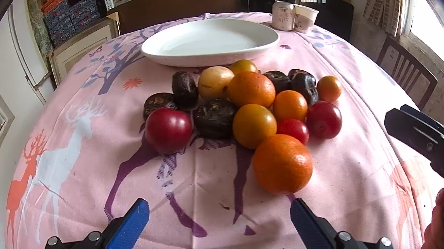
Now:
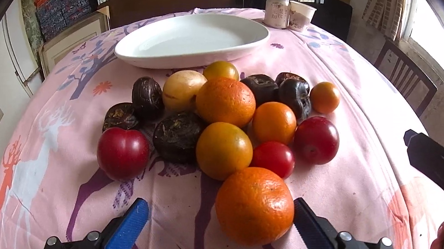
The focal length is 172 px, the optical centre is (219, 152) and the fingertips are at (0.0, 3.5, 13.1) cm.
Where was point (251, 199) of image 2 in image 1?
[283, 151]
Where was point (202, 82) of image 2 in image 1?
[231, 75]
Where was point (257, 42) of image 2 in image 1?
[269, 44]
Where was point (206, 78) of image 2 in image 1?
[233, 72]
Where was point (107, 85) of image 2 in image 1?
[137, 81]
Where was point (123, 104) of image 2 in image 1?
[160, 93]
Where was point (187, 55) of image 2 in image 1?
[211, 54]
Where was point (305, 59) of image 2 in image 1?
[311, 58]
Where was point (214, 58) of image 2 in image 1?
[235, 58]
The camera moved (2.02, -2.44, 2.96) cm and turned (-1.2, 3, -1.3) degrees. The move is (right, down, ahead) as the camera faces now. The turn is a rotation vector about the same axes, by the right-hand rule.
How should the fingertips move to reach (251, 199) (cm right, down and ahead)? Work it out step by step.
In image 1: (283, 151)
Lens distortion: small
With the camera's turn undone = (283, 151) rotated by (1.2, -3, 1.3) degrees = (273, 149)
Disparity in y = 149 - 199 = -50 px
Pixels from centre = 149 - 152 = -3 px
Depth = (focal length * move down - pixels from centre * move ahead) / disparity = (172 * (-2.44) - (-3) * 2.96) / (-50) = (-419.68 - (-8.88)) / (-50) = -410.8 / (-50) = 8.2 cm
Right of the camera = (x - centre x) * depth / focal length = (251 - 219) * 8.2 / 172 = 1.5 cm
Down from the camera = (y - centre y) * depth / focal length = (199 - 152) * 8.2 / 172 = 2.2 cm
Offset = (right, down, depth) - fingertips = (1.5, 2.2, 8.2) - (0.0, 3.5, 13.1) = (1.5, -1.3, -4.9) cm
Between the fingers? no
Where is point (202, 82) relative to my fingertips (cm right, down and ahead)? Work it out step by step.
In image 1: (231, 75)
Lens distortion: too large to triangulate
Depth by eye ~ 13.8 cm
Right of the camera ~ -1.4 cm
Down from the camera ~ -6.0 cm
Offset = (right, down, depth) - fingertips = (-1.4, -6.0, 13.8) - (0.0, 3.5, 13.1) = (-1.4, -9.5, 0.7) cm
Between the fingers? no
